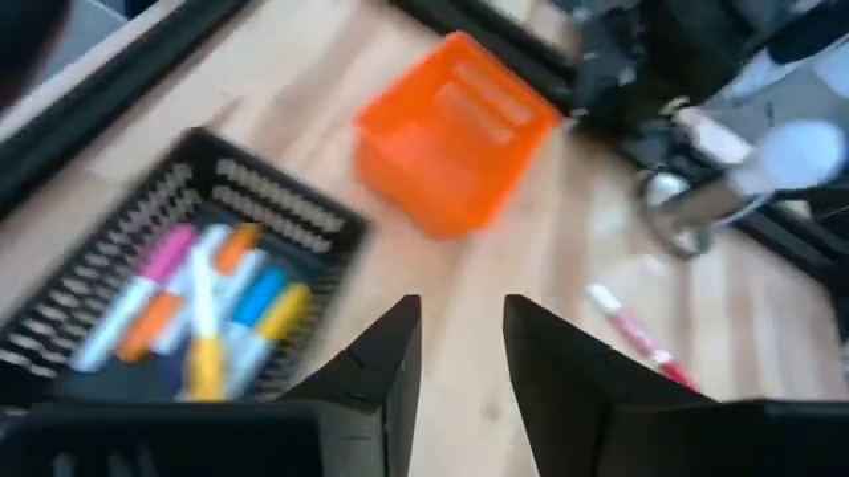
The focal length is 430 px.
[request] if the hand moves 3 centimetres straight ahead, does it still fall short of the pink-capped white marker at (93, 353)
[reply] yes
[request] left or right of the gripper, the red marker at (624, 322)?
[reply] right
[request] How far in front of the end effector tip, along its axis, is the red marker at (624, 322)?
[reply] 22.4 centimetres
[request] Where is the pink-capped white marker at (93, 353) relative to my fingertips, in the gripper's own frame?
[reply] left by 17.0 centimetres, down by 6.4 centimetres, forward by 7.6 centimetres
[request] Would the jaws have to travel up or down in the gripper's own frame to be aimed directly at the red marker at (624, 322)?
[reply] down
